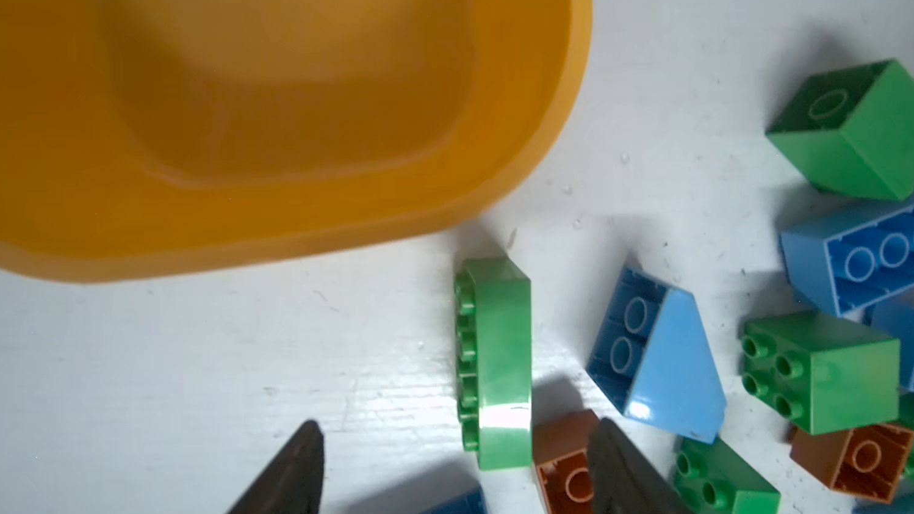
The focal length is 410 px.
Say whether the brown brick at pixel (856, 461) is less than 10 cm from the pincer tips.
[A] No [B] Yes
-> A
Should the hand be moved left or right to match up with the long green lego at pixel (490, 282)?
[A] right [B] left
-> A
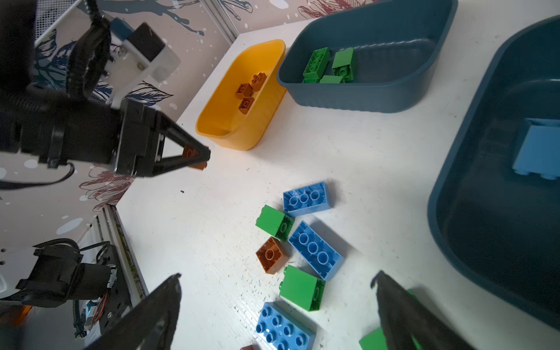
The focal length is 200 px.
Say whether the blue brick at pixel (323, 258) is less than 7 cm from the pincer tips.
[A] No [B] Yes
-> A
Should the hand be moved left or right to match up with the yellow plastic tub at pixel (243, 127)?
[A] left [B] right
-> A
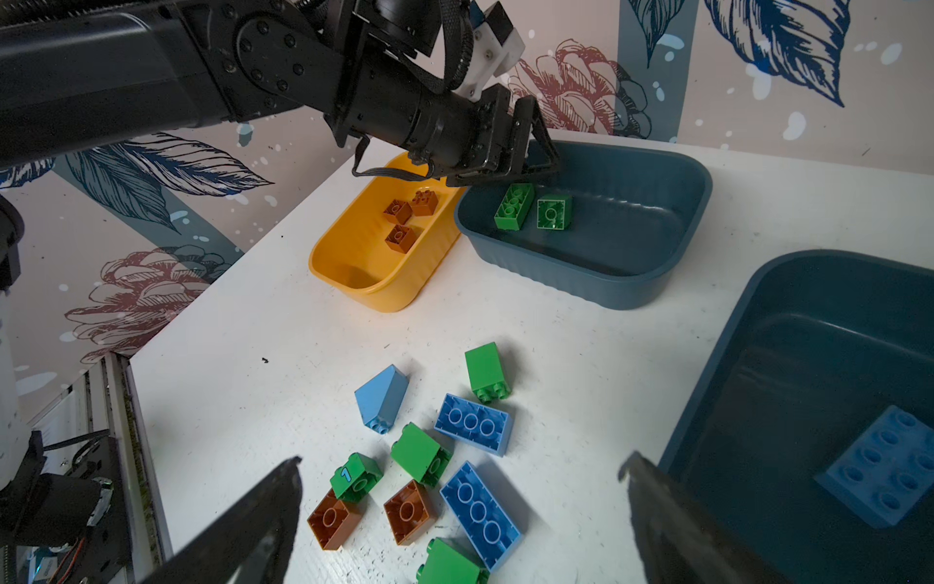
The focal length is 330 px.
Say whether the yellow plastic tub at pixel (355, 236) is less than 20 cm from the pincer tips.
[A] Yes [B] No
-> B
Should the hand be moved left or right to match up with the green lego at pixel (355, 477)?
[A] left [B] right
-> A
